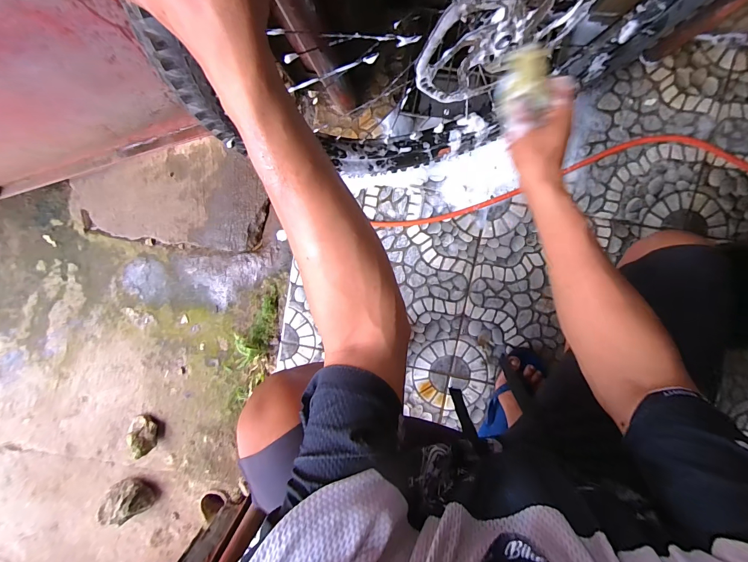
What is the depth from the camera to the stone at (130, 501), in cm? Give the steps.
Edges: (97, 519), (153, 486)
True span parallel to the image plane ≈ 16.9 cm
Span in the image = √((153 − 97)² + (519 − 486)²) = 65 px
Focal length ≈ 350 px
Depth = focal length × true span ÷ span in the image = 350 × 16.9 ÷ 65 = 91.0 cm
